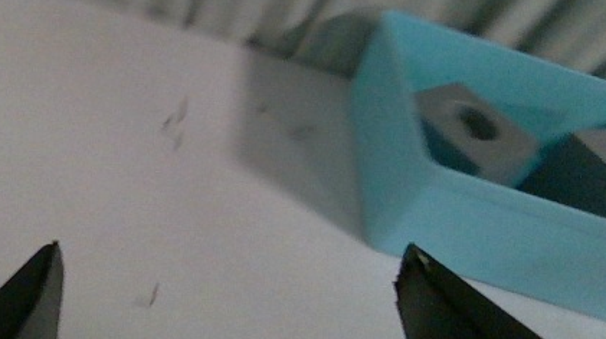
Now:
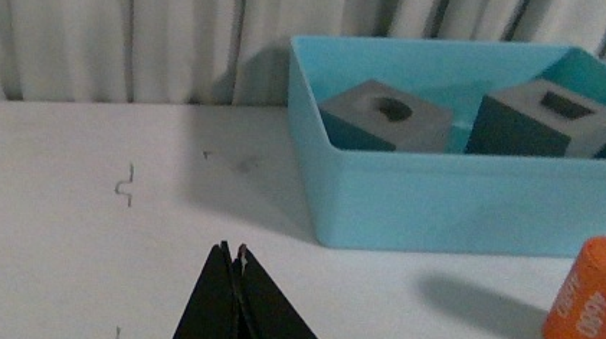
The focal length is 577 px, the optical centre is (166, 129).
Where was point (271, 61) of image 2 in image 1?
[350, 26]
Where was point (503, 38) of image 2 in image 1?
[594, 70]
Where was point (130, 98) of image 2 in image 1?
[188, 21]
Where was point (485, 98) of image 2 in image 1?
[571, 136]
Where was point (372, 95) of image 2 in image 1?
[460, 102]
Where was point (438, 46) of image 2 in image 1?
[537, 65]
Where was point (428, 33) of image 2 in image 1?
[520, 44]
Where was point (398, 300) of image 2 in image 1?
hidden
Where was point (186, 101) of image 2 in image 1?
[246, 41]
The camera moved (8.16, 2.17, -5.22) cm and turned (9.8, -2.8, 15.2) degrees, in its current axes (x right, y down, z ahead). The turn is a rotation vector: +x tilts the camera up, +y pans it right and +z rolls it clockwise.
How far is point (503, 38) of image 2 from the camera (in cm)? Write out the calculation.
Match in image 1: (594, 70)
Lens distortion: small
Corrected for the turn = (594, 70) rotated by (-9.8, 2.8, -15.2) degrees = (612, 52)
Disparity in x = 612 - 503 = 109 px
Pixels from centre = 612 - 166 = 446 px
Depth = (focal length * move right - pixels from centre * move ahead) / disparity = (577 * 8.16 - 446 * (-5.22)) / 109 = (4708.32 - (-2328.12)) / 109 = 7036.44 / 109 = 64.6 cm
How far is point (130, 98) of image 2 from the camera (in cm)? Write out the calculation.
Match in image 1: (188, 21)
Lens distortion: small
Corrected for the turn = (188, 21) rotated by (-9.8, 2.8, -15.2) degrees = (200, 114)
Disparity in x = 200 - 130 = 70 px
Pixels from centre = 200 - 166 = 34 px
Depth = (focal length * move right - pixels from centre * move ahead) / disparity = (577 * 8.16 - 34 * (-5.22)) / 70 = (4708.32 - (-177.48)) / 70 = 4885.8 / 70 = 69.8 cm
